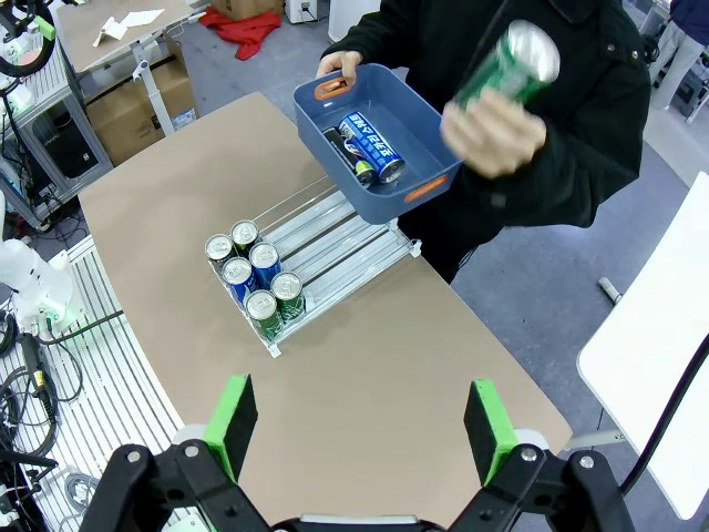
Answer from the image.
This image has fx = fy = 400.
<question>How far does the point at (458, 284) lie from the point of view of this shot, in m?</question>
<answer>Somewhere near 1.831 m.</answer>
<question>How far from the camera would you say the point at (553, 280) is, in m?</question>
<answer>It's 1.871 m away.</answer>
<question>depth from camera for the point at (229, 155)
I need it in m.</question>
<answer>The camera is 0.947 m from the point at (229, 155).</answer>
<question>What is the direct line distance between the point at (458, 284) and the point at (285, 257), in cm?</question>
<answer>It comes to 119.0 cm.</answer>
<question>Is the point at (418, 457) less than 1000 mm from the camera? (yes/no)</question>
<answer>yes</answer>
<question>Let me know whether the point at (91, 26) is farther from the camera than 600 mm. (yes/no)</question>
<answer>yes</answer>
